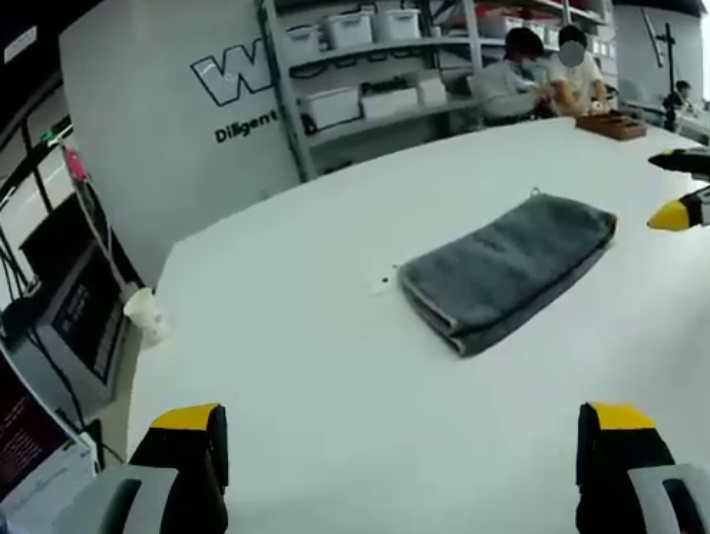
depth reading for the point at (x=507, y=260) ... 0.379 m
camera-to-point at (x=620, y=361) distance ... 0.237 m
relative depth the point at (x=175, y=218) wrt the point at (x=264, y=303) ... 1.796 m
